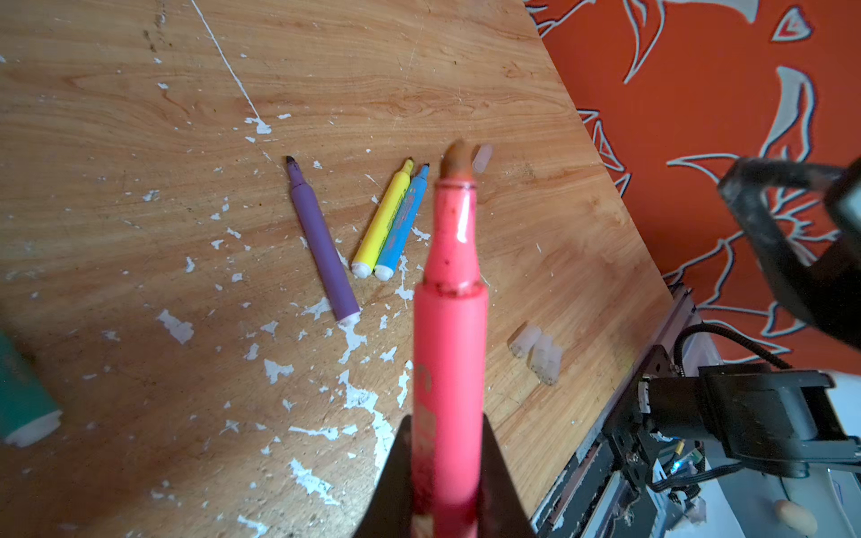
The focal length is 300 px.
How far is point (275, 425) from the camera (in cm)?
17.4
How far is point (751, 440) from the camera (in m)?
0.269
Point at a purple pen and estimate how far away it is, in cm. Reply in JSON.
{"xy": [321, 243], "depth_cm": 20.9}
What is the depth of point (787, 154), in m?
0.447
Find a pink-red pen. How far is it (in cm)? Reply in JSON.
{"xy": [449, 336], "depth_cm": 5.5}
